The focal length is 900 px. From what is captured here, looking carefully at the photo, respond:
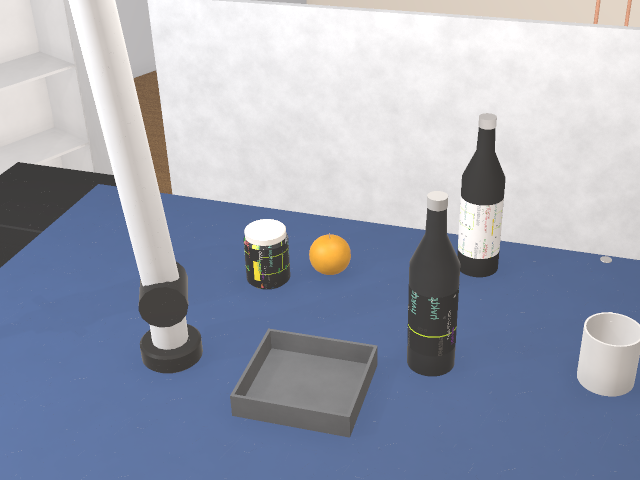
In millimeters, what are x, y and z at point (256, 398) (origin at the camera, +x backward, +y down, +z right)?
(-1321, 233, -93)

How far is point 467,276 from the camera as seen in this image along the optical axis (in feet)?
5.418

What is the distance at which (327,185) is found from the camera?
7.305ft

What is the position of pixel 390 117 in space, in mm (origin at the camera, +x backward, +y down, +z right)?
(-2078, -283, 163)

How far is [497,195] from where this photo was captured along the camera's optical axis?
1.567 m

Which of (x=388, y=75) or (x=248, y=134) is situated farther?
(x=248, y=134)

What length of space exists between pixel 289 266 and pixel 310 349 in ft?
0.751

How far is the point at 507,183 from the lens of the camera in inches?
81.33

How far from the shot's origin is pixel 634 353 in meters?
1.326

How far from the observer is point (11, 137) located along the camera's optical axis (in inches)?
123.79

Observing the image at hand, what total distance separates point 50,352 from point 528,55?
3.724 ft

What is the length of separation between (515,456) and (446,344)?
206mm

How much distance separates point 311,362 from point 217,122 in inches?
37.89

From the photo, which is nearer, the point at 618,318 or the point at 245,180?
the point at 618,318

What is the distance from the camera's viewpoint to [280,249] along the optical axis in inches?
62.80

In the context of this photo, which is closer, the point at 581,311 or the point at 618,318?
the point at 618,318

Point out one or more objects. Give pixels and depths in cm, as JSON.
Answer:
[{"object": "tray", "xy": [306, 382], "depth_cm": 140.4}, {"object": "mug", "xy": [608, 360], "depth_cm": 132.7}]

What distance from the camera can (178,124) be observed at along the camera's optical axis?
228.0cm
